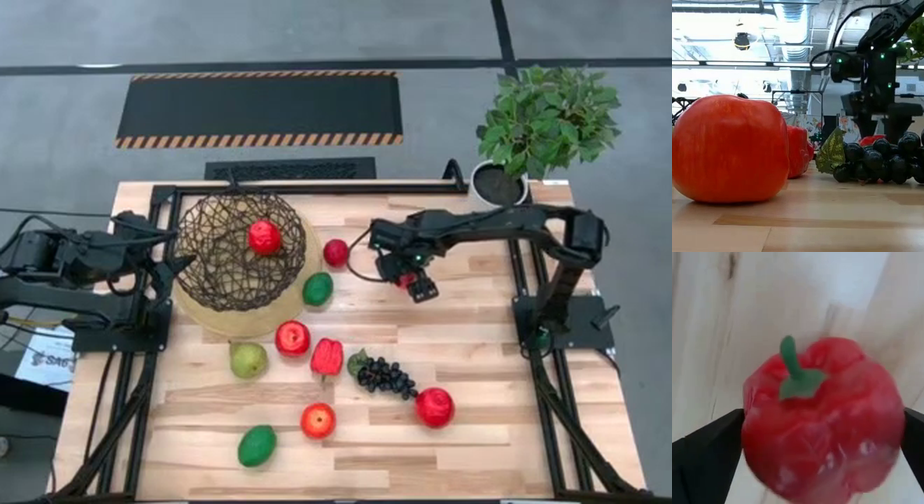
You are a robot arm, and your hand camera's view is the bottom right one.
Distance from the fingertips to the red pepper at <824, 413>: 29 mm.
